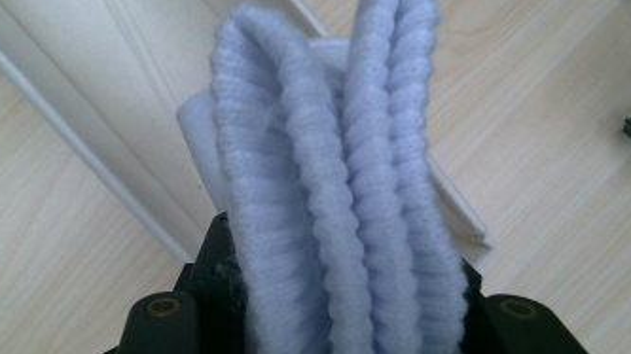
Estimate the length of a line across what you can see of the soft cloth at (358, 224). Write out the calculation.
Physical span ≈ 3.6 cm
Endpoints: (234, 237), (438, 217)
Span in pixels = sqrt((438 - 234)^2 + (237 - 217)^2) = 205 px
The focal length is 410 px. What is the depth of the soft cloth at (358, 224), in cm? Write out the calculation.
Distance = focal length * physical span / span in pixels = 410 * 3.6 / 205 = 7.2 cm
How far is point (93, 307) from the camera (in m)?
0.259
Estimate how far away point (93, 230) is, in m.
0.259
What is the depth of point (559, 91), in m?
0.283
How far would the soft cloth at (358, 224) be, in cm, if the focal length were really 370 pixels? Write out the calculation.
Distance = focal length * physical span / span in pixels = 370 * 3.6 / 205 = 6.5 cm
